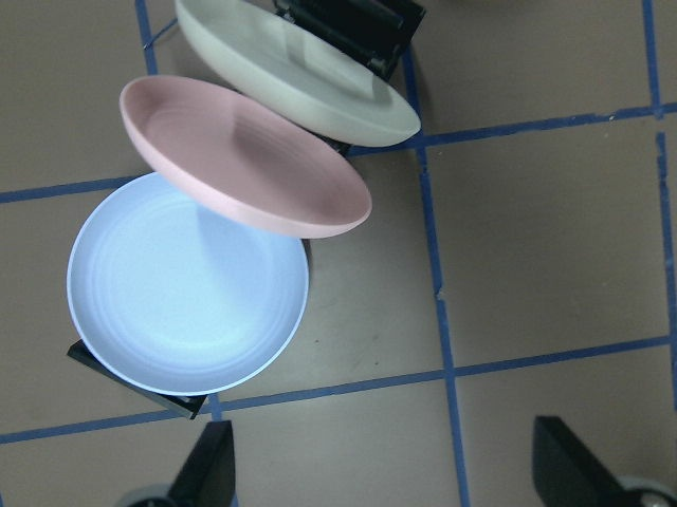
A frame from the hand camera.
Query: how far is it pixel (197, 235) to pixel (213, 51)
1: 0.096 metres 2: 0.198 metres
Result: 2
Query: More than 0.2 metres between the camera and pixel (574, 302)?
1: Yes 2: No
Result: 1
Query: Camera-to-pixel (213, 51) range?
1: 0.295 metres 2: 0.065 metres 3: 0.178 metres 4: 0.107 metres
Result: 1
Query: Estimate the true distance between pixel (593, 389) and pixel (195, 354).
1: 0.085 metres 2: 0.410 metres 3: 0.144 metres 4: 0.243 metres
Result: 2
Query: the camera and pixel (593, 389) less than 0.9 metres apart?
1: Yes 2: No
Result: 1
Query: Between pixel (295, 128) and pixel (570, 246), which is at greater depth?
1: pixel (570, 246) 2: pixel (295, 128)
Result: 1
Query: Distance of pixel (570, 246) relative to pixel (295, 128)?
1: 0.208 metres 2: 0.301 metres 3: 0.143 metres
Result: 2
Query: Depth estimate for pixel (197, 235), please.
1: 0.226 metres 2: 0.454 metres
Result: 2
